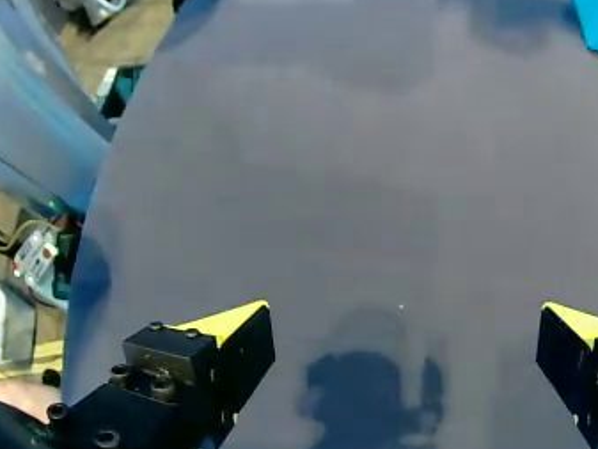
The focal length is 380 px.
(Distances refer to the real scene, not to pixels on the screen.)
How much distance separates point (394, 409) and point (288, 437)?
108 millimetres

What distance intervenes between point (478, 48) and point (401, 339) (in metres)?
0.369

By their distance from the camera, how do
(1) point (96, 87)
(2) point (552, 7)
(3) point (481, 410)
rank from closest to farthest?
(3) point (481, 410) → (2) point (552, 7) → (1) point (96, 87)

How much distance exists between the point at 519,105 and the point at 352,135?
0.675 ft

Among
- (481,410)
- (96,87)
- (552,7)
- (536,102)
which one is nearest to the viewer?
(481,410)

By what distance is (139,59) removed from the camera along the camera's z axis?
1.560 m

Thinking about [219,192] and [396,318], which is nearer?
[396,318]

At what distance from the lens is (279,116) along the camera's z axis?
1.395 feet

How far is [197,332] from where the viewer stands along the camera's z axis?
0.308 feet

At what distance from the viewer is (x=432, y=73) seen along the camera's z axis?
40.3 cm

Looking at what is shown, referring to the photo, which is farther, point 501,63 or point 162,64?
point 162,64

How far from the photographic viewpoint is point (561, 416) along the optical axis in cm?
27.4

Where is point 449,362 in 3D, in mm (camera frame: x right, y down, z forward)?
(133, 136, 317)

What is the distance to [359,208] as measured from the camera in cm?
37.6

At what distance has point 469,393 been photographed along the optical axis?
30.5 centimetres

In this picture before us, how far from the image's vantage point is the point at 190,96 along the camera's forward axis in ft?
1.508

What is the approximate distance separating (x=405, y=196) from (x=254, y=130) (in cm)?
18.9

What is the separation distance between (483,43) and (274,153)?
0.307m

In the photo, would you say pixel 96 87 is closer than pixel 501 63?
No

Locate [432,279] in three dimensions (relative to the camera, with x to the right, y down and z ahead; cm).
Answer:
(12.5, 5.5, 34.2)

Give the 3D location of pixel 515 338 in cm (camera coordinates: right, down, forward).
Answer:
(20.0, 11.8, 30.8)

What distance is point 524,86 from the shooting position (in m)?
0.376

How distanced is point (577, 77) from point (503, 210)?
9.34 inches
